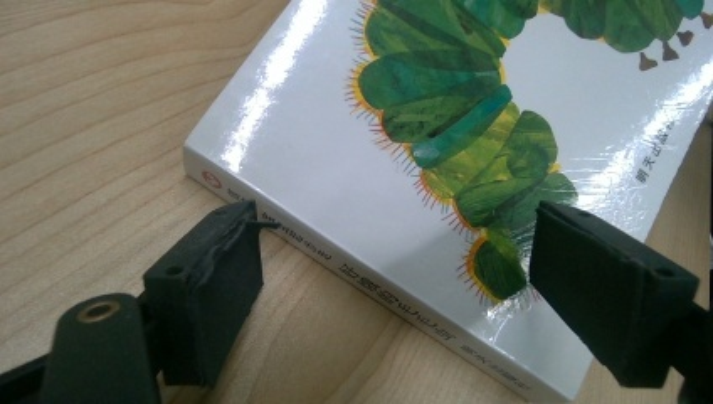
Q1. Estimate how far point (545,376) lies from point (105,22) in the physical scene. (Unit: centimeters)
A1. The distance is about 18.2 cm.

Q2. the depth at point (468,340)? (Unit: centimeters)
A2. 10.7 cm from the camera.

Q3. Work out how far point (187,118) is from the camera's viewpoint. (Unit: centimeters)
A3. About 12.0 cm.

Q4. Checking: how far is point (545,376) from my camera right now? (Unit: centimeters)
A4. Its depth is about 10.5 cm.

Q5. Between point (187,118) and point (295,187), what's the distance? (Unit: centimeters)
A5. The distance is about 4.8 cm.

